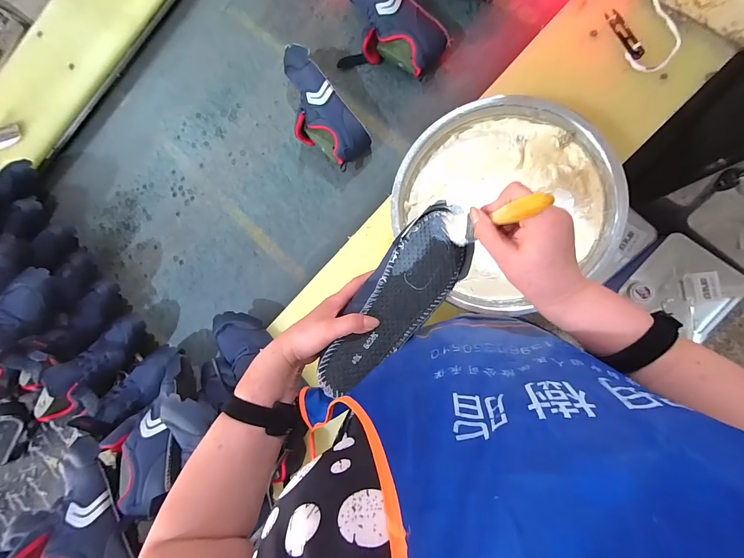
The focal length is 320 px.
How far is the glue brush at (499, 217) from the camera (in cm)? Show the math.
Opposite edges: (446, 232), (554, 199)
Real span across the line of sight ≈ 11.8 cm
Span in pixels = sqrt((554 - 446)^2 + (232 - 199)^2) = 113 px
Distance from the camera = focal length * real span / span in pixels = 320 * 11.8 / 113 = 33.4 cm
